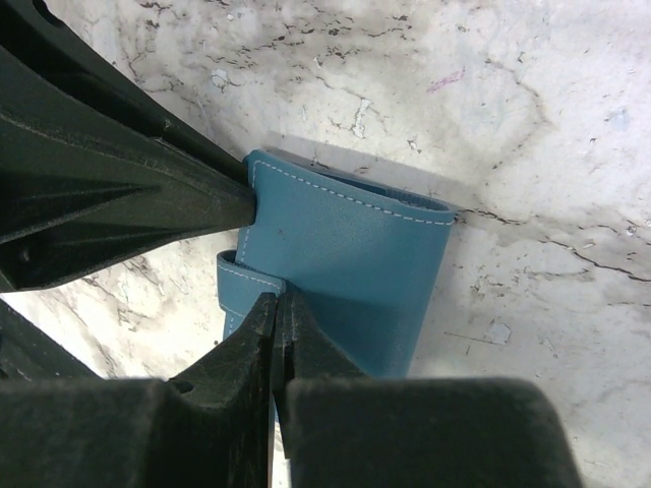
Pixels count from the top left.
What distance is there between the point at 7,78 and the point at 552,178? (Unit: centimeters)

13.5cm

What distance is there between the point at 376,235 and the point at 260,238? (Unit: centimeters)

4.4cm

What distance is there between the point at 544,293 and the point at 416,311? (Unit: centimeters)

3.6cm

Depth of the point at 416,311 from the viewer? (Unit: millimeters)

135mm

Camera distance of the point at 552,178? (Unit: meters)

0.118m

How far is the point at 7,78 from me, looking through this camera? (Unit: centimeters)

9.5cm

